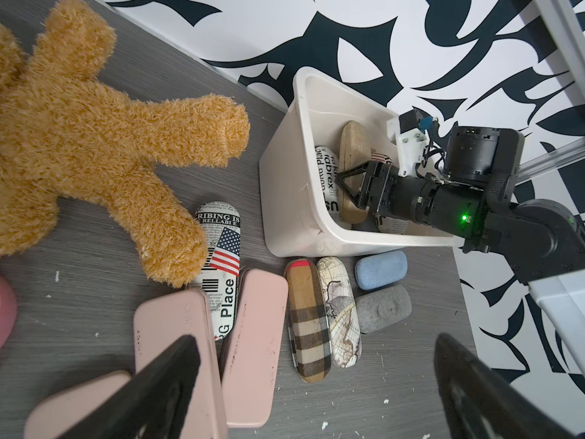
range to the spot at pixel column 380, row 243 (cm) = 27.6
how much farther the spot at pixel column 391, row 304 is than the spot at pixel column 216, row 98 (cm) = 19.4
depth to the spot at pixel column 362, row 96 (cm) = 38.3
the spot at pixel column 53, row 41–the spot at pixel column 216, row 98 distance (cm) = 14.1
measured depth of the spot at pixel column 113, row 180 (cm) = 26.0
the spot at pixel column 53, row 41 depth (cm) = 23.1
